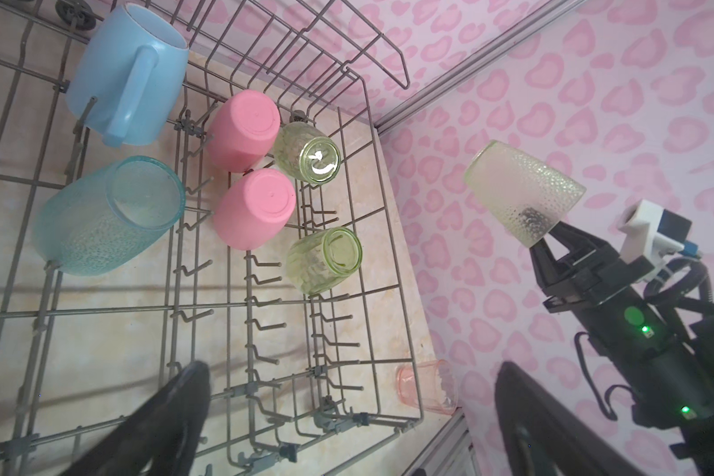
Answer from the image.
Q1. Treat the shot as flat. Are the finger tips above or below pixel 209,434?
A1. above

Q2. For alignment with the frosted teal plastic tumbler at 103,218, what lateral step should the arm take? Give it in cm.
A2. 17.5 cm to the left

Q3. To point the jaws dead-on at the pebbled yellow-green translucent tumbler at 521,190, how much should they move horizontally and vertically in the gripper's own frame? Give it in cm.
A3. 18.4 cm to the right / 3.7 cm down

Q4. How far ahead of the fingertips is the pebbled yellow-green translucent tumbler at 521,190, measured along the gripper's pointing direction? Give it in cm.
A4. 22.4 cm

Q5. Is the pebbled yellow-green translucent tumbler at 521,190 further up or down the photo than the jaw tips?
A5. up

